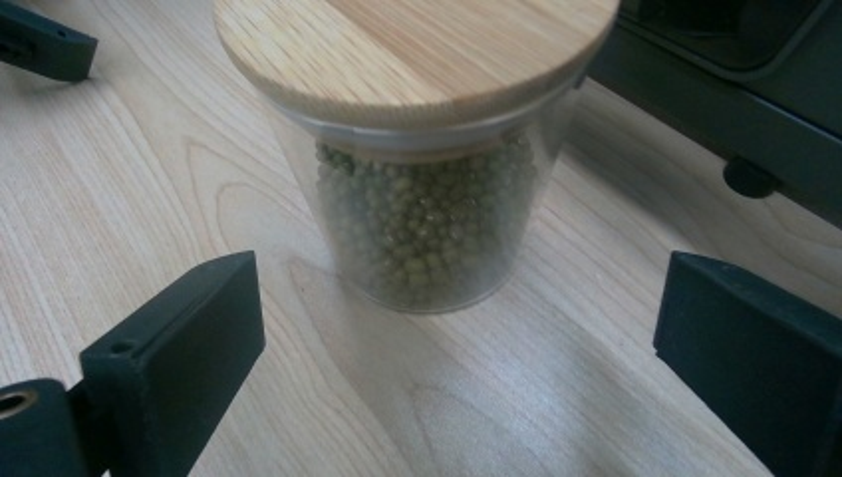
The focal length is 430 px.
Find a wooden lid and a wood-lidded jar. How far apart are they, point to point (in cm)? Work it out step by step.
Wooden lid: at (372, 64), depth ≈ 5.4 cm
Wood-lidded jar: at (420, 88), depth ≈ 5.2 cm
Gap across the image ≈ 0.7 cm
Depth gap = 5.4 − 5.2 = 0.2 cm
Distance = √(gap across the image² + depth gap²) = √(0.7² + 0.2²) = 0.7 cm
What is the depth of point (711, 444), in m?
0.10
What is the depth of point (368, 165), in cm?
6.4
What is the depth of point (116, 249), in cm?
13.0
